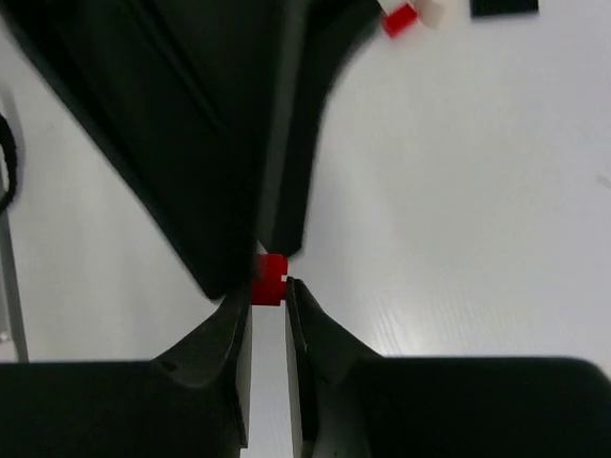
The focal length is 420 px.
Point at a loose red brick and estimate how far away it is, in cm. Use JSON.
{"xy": [398, 19], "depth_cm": 32.7}
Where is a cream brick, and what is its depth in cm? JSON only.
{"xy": [431, 11], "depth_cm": 31.3}
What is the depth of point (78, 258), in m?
0.348
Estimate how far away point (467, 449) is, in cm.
3.0
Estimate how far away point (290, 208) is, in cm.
18.0
